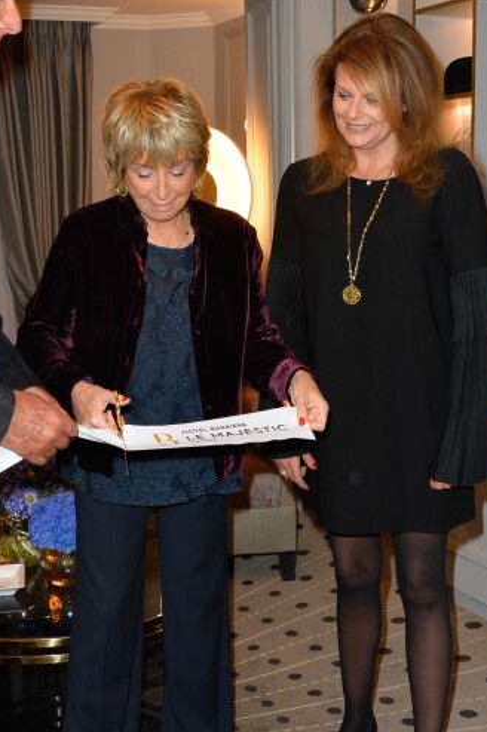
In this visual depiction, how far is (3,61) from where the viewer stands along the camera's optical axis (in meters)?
8.03

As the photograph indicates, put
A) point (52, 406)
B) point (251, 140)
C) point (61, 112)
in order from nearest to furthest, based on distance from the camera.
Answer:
point (52, 406) < point (251, 140) < point (61, 112)

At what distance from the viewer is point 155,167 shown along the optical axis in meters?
2.15

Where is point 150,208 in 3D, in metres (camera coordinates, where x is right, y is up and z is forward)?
(-0.19, 0.32, 2.20)

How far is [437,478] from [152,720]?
3.76 feet

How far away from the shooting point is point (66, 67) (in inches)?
321

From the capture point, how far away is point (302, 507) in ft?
15.4

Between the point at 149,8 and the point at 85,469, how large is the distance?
6.46 meters

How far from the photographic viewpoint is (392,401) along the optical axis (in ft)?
7.67

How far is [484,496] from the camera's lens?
378 centimetres

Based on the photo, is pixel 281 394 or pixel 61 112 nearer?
pixel 281 394

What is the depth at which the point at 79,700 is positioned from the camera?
2.29 metres

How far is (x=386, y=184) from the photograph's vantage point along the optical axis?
2.31 m

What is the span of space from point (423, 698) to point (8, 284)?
21.0 feet

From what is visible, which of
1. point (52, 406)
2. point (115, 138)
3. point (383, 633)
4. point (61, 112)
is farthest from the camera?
point (61, 112)

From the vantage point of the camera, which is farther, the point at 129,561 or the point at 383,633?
the point at 383,633

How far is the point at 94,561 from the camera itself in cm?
224

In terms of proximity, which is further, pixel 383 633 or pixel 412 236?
pixel 383 633

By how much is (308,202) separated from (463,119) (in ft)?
7.68

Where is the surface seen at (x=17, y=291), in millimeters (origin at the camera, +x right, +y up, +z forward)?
(-1738, 569, 8288)

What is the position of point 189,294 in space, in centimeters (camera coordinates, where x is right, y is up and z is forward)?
(-11, 15, 225)

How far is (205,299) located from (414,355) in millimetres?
458

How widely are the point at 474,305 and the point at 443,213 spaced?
0.20m
